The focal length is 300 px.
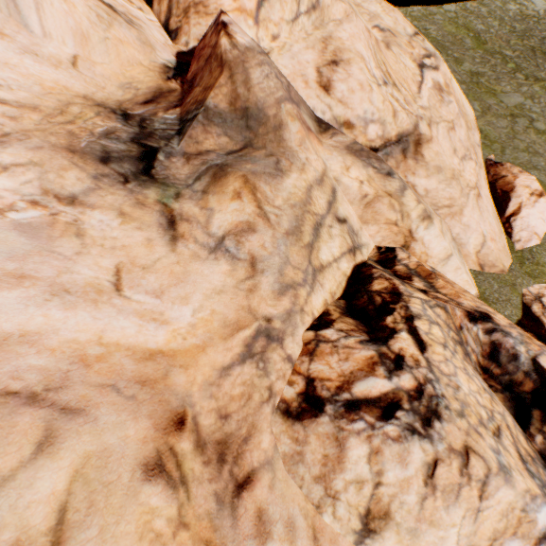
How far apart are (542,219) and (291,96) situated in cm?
1044

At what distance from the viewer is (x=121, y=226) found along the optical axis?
4528 millimetres

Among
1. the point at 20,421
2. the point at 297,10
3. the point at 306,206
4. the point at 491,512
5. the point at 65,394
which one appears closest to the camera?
the point at 20,421

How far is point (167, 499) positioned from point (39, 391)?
58.5 inches

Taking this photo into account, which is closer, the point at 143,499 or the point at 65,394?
the point at 143,499

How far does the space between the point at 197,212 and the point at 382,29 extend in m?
10.8

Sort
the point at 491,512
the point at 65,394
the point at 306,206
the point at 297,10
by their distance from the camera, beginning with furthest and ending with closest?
1. the point at 297,10
2. the point at 306,206
3. the point at 491,512
4. the point at 65,394

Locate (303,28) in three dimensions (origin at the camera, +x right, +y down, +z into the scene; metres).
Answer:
(0.88, -7.12, 8.56)

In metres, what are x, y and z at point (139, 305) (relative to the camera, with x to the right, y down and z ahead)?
(-1.73, 0.41, 3.95)

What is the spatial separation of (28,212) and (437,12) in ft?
86.6

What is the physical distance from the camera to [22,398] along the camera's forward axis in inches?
104

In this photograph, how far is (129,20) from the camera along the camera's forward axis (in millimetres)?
7308

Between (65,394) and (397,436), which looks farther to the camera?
(397,436)

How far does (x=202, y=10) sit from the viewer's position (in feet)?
25.6

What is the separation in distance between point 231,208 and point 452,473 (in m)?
4.45

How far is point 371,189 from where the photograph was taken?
7090 millimetres

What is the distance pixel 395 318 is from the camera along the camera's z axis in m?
4.76

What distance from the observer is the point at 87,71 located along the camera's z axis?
6.44 metres

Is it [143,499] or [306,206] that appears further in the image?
[306,206]

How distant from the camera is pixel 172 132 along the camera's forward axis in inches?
242

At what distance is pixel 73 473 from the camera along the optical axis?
2490 mm

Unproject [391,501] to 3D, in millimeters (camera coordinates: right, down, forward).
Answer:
(1239, 2381, 3266)

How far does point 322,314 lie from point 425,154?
7.29 m
